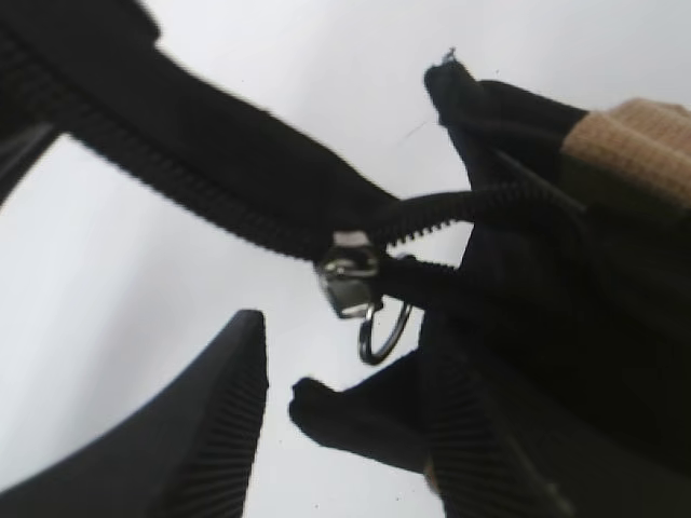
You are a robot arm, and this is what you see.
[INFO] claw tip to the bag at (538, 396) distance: 50 millimeters.
